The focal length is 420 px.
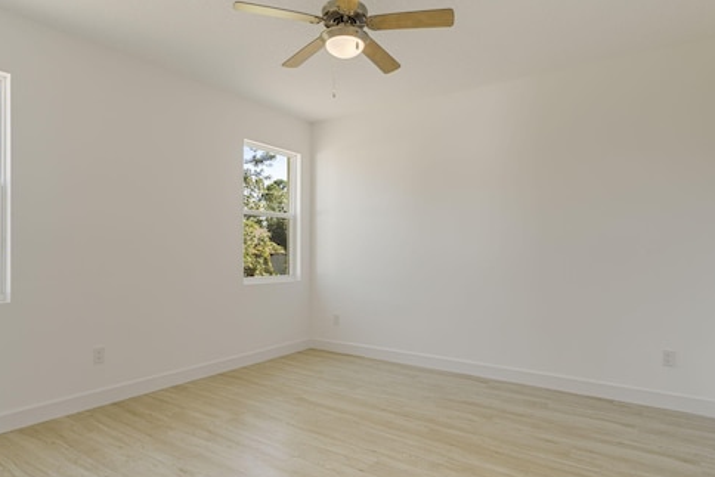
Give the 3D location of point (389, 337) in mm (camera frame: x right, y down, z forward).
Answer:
(347, 1083, 4512)

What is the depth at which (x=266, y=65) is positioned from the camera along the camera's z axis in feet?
11.7

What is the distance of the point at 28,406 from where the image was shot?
280 cm

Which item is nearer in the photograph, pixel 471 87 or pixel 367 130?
pixel 471 87

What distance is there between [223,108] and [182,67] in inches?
22.7

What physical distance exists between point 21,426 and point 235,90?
126 inches

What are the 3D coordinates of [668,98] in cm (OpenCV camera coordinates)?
(235, -105, 316)

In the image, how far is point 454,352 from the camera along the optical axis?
409 cm

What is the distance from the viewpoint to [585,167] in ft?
11.4

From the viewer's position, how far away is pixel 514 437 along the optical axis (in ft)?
8.53

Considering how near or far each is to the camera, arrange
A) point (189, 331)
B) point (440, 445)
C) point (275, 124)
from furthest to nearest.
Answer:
1. point (275, 124)
2. point (189, 331)
3. point (440, 445)

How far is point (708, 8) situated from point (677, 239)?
1.54 m

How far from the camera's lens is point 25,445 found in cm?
250

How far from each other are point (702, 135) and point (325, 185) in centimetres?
355

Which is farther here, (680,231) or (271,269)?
(271,269)

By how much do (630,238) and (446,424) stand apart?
205 cm

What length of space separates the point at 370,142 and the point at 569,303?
8.62ft

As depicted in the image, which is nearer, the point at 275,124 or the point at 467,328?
the point at 467,328

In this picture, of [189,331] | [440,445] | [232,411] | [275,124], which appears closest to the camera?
[440,445]

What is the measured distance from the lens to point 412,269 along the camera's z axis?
438 centimetres

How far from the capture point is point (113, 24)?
2980mm

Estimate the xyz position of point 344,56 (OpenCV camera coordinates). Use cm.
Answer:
(-7, -98, 231)

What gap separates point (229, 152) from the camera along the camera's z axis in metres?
4.23
